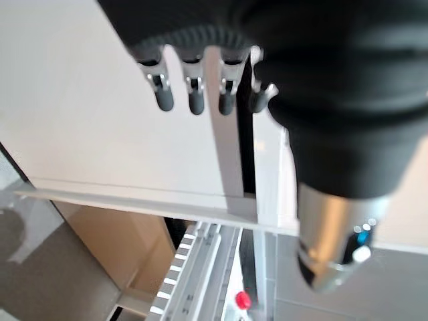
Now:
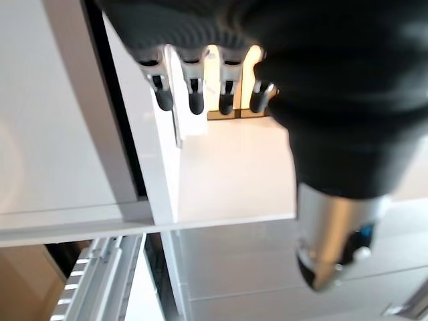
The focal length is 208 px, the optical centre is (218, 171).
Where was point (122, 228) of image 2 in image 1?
[226, 218]
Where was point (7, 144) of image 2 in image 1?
[150, 137]
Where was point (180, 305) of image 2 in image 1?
[262, 296]
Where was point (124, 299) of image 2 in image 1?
[223, 284]
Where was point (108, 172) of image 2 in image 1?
[222, 167]
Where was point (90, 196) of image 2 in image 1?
[204, 185]
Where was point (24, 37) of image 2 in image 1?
hidden
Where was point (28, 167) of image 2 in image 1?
[162, 156]
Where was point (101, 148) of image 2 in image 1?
[221, 145]
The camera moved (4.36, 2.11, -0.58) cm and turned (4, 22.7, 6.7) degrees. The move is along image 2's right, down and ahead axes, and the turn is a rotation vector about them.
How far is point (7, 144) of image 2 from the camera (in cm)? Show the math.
In image 1: (150, 137)
Lens distortion: small
Corrected for the turn = (150, 137) rotated by (-4, -22.7, -6.7) degrees = (36, 161)
Disparity in x = 36 − 7 = 29 px
Pixels from centre = 36 − 218 = -182 px
Depth = (focal length × move right − pixels from centre × move ahead) ÷ disparity = (208 × 4.36 − (-182) × (-0.58)) ÷ 29 = (906.88 − 105.56) ÷ 29 = 801.32 ÷ 29 = 27.6 cm
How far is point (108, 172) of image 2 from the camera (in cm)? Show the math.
In image 1: (222, 167)
Lens distortion: small
Corrected for the turn = (222, 167) rotated by (-4, -22.7, -6.7) degrees = (136, 187)
Disparity in x = 136 − 108 = 28 px
Pixels from centre = 136 − 218 = -82 px
Depth = (focal length × move right − pixels from centre × move ahead) ÷ disparity = (208 × 4.36 − (-82) × (-0.58)) ÷ 28 = (906.88 − 47.56) ÷ 28 = 859.32 ÷ 28 = 30.7 cm
